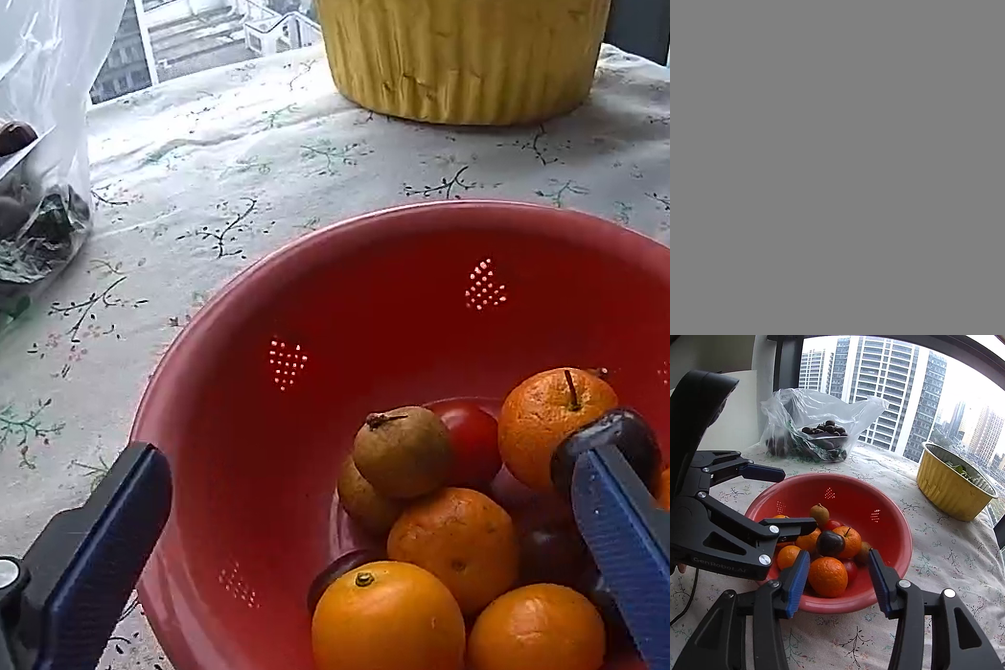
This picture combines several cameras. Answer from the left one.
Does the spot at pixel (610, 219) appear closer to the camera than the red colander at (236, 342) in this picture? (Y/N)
N
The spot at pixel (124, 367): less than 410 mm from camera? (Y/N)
Y
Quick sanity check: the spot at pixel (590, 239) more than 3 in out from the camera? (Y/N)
Y
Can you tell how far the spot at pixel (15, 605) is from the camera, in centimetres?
Somewhere near 7 cm.
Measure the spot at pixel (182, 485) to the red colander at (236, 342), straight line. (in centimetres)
Somewhere around 5 cm.
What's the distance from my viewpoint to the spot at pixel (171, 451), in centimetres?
It's 15 cm away.
